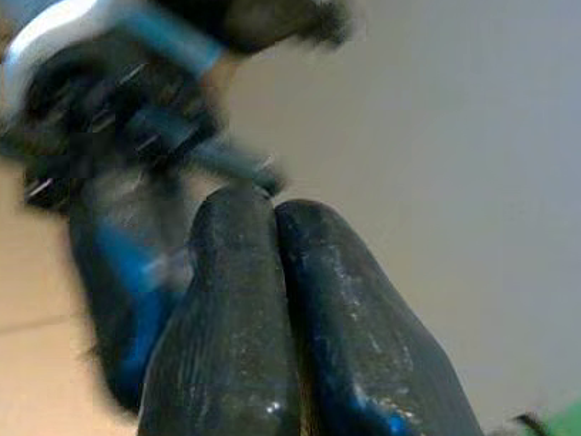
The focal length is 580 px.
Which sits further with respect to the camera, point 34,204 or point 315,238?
point 34,204

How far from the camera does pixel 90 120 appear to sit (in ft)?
0.496

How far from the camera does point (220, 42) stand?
6.53 inches

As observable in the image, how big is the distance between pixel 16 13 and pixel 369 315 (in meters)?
0.197

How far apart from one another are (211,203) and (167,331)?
2.7cm

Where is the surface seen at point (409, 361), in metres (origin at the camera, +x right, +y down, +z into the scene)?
(0.012, 0.015, 0.064)

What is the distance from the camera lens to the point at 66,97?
0.513 feet

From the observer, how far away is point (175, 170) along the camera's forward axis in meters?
0.163

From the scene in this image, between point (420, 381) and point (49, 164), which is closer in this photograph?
point (420, 381)

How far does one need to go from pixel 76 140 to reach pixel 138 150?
0.056 ft

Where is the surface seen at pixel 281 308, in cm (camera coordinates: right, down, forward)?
(-0.1, 1.0, 6.8)

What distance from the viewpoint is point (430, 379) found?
6.3cm

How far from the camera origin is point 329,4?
0.149m

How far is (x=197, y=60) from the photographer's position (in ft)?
0.569

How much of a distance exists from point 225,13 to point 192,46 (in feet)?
0.066

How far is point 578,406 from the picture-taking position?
60.7 cm

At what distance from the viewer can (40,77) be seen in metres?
0.156

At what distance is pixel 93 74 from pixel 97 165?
0.029 m

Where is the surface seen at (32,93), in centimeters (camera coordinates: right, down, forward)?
(-7.4, -3.5, 15.6)

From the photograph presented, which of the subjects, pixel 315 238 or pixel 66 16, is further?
pixel 66 16

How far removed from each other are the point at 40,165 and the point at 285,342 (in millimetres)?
112
